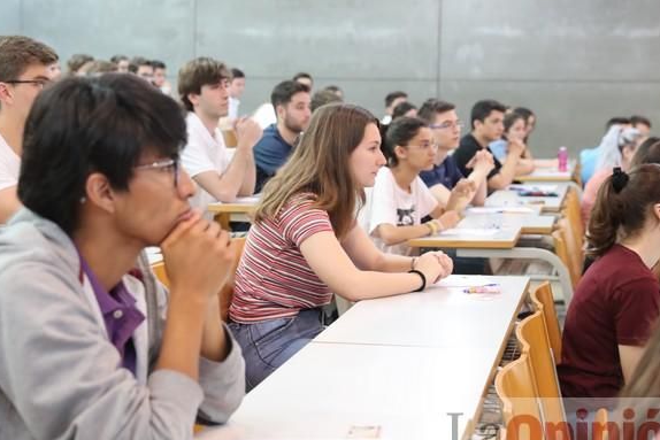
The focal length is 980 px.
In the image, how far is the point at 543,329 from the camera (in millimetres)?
2446

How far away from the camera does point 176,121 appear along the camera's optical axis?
140cm

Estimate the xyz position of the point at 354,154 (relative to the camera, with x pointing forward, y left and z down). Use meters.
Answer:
(3.17, -0.08, -0.21)

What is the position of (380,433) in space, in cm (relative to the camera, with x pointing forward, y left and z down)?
(174, -9, 38)

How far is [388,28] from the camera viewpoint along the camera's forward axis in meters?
11.0

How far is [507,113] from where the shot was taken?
905 centimetres

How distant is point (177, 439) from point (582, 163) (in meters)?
8.32

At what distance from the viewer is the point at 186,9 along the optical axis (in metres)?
11.3

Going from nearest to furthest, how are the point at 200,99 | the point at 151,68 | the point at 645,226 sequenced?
the point at 645,226, the point at 200,99, the point at 151,68

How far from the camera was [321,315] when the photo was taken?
3204 mm

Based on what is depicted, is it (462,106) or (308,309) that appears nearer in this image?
(308,309)

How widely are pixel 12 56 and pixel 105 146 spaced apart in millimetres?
2018

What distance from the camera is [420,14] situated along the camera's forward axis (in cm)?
1089

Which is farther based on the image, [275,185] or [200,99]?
[200,99]

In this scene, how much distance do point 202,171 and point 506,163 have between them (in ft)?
8.88

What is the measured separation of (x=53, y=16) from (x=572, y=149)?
243 inches

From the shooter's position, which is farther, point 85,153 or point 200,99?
point 200,99

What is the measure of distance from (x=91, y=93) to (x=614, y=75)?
9974 millimetres

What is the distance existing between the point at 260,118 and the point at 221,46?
2616mm

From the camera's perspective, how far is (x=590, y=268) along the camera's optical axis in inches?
111

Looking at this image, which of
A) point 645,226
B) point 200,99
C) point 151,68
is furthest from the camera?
point 151,68

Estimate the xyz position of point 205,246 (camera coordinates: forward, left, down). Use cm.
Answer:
(146, 19, 4)

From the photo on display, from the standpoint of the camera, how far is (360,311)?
277 cm
